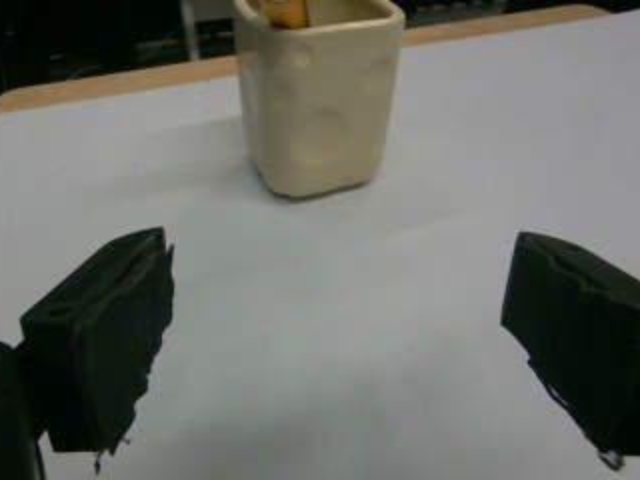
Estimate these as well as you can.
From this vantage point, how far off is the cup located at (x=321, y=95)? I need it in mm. Estimated at 232 millimetres.
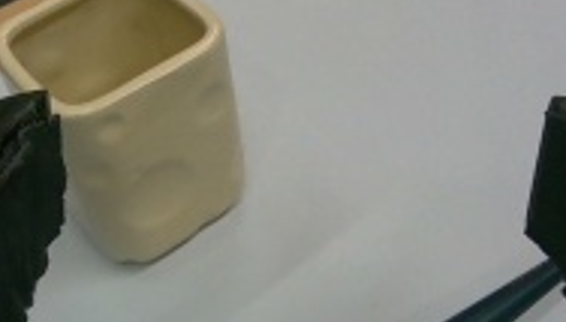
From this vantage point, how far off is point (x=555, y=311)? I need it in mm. Estimated at 290 millimetres.
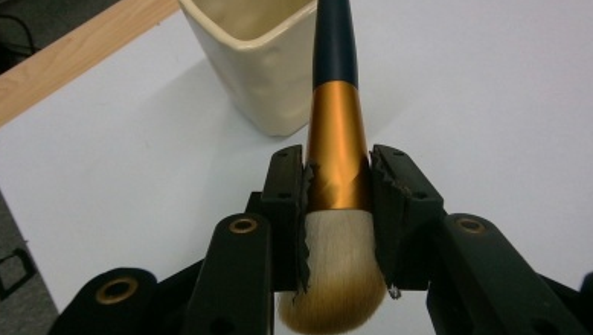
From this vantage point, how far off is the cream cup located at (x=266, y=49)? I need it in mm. Estimated at 180 millimetres.
